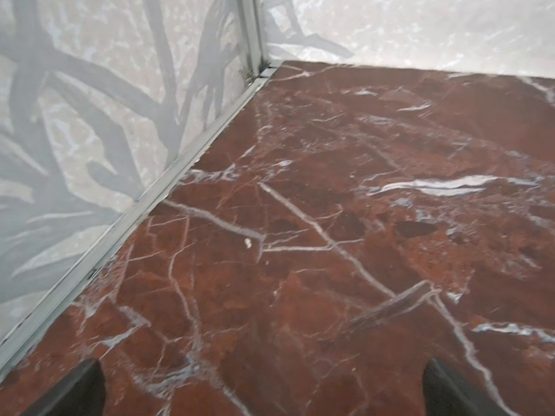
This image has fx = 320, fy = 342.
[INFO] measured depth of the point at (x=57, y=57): 25.7 cm.
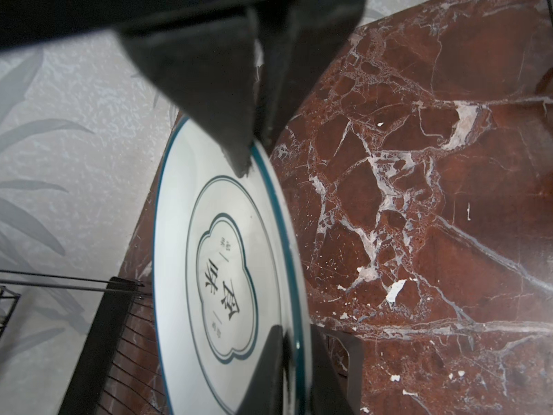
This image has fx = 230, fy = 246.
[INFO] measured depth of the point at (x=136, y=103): 60.5 cm.
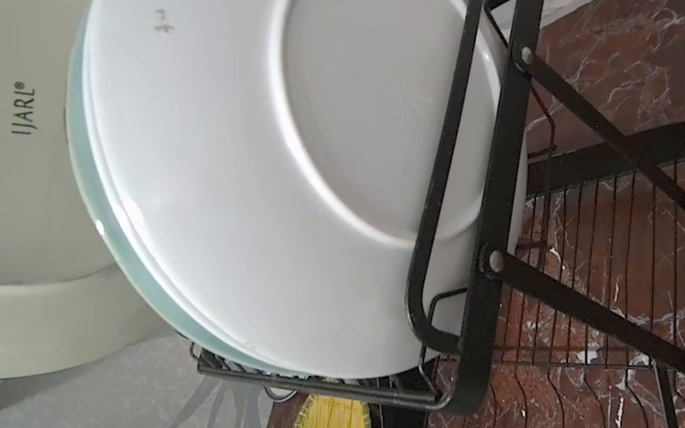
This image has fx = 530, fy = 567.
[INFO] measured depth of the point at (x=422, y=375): 19.8 cm.
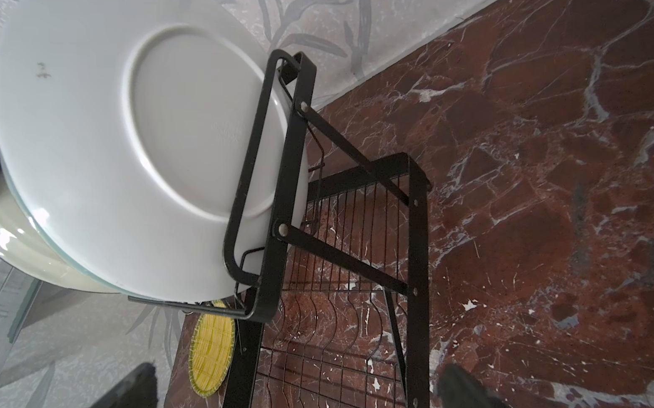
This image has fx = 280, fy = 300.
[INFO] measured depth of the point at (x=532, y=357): 27.5 cm.
